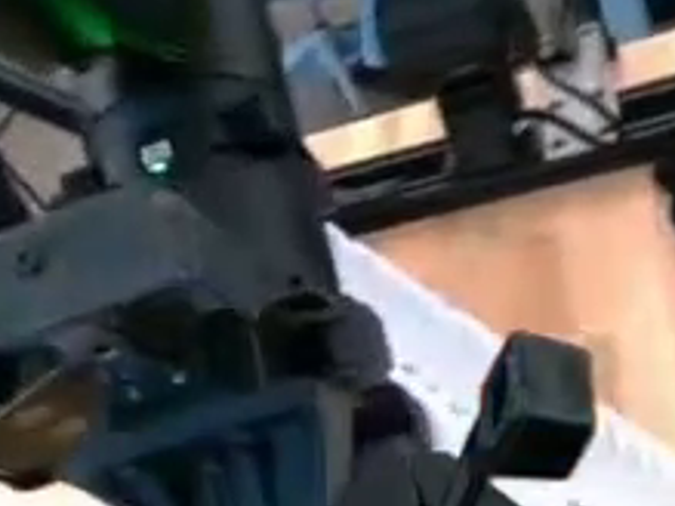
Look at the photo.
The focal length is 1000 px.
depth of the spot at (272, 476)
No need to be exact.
207 millimetres
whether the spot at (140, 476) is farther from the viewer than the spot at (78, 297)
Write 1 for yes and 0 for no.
1
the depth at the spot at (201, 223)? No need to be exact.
168 millimetres
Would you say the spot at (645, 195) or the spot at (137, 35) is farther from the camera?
the spot at (645, 195)
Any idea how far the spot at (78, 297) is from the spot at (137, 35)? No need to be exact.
99 millimetres
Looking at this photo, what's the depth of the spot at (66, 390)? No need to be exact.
181 millimetres
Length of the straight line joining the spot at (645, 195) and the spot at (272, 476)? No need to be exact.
471 millimetres
